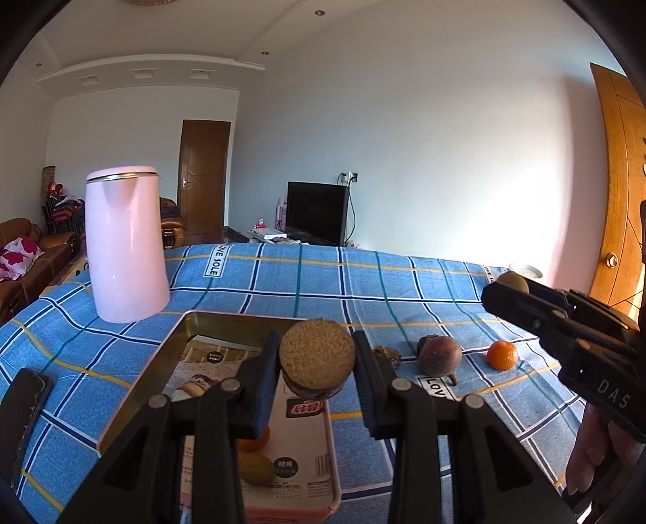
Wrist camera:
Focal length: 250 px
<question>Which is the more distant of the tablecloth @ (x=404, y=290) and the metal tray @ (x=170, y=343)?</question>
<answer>tablecloth</answer>
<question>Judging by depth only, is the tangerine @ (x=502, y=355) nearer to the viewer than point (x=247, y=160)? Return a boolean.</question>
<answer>true</answer>
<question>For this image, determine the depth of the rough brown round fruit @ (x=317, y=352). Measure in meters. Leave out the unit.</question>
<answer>0.103</answer>
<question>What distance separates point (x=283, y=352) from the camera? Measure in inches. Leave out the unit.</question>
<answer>4.0</answer>
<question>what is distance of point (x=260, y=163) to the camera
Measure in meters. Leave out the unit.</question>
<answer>2.966</answer>
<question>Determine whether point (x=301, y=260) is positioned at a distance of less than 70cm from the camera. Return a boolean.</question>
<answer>true</answer>
